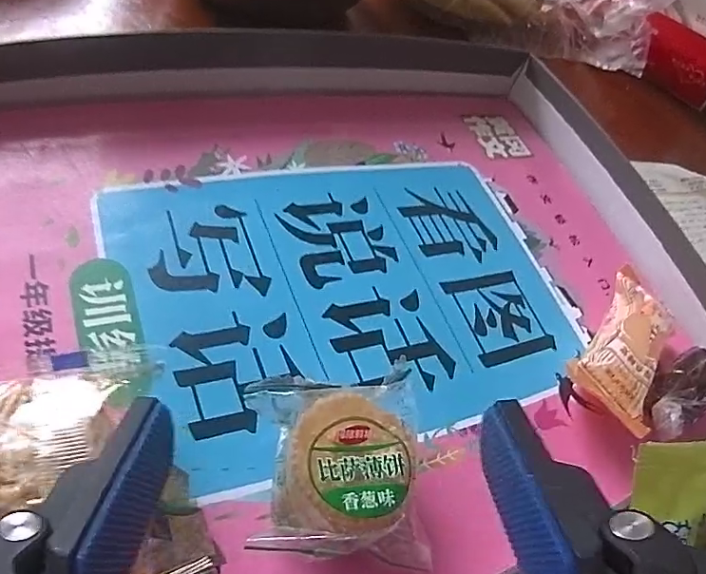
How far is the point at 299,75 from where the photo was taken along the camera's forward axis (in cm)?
25.1

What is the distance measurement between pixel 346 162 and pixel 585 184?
0.128 m

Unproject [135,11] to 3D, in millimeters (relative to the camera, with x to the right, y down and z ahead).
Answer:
(-121, -153, 286)

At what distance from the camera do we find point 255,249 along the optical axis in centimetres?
19.7

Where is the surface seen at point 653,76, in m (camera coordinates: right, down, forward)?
(0.264, -0.180, 0.442)

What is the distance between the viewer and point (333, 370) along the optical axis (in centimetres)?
17.9

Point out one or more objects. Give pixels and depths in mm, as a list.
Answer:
- dark wrapped sweet [687, 381]: 189 mm
- round biscuit pack [350, 467]: 136 mm
- orange wrapped snack [620, 357]: 187 mm

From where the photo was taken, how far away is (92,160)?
0.198 meters

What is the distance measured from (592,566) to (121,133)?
8.26 inches

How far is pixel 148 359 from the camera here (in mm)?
162

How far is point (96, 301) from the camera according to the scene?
0.166 metres

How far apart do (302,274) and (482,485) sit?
0.296ft

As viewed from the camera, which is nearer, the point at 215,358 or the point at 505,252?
the point at 215,358

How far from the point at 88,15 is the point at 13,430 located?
0.252m

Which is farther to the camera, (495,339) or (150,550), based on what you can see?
(495,339)

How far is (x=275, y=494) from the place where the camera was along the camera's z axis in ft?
0.467

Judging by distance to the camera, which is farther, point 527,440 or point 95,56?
point 95,56

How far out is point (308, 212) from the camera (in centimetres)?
21.5
